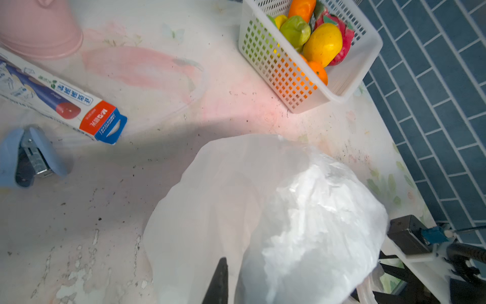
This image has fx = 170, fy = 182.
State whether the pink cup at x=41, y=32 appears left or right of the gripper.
left
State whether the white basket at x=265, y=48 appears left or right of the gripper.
right
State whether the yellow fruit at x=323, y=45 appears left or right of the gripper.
right
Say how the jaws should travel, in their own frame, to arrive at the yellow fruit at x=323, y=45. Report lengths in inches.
right by 7.0, up by 5.2, forward by 13.9
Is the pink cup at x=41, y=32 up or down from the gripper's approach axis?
up
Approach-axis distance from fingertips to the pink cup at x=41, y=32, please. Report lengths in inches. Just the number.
7.5
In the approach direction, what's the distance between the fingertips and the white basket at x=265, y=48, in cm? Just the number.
31.3
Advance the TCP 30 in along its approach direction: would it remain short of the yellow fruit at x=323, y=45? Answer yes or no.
no
